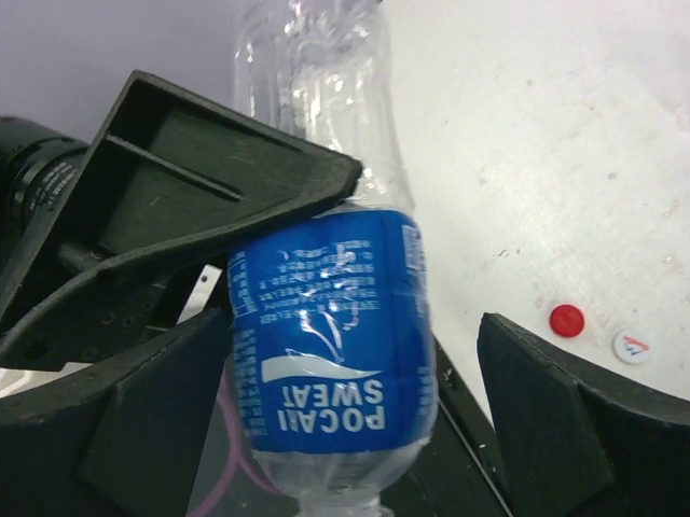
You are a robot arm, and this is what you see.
the spot at pixel 129,298 depth value (mm): 168
the spot at pixel 542,142 depth value (mm): 487
the spot at pixel 514,288 depth value (mm): 474
the spot at pixel 346,40 depth value (mm): 168
the spot at pixel 353,98 depth value (mm): 162
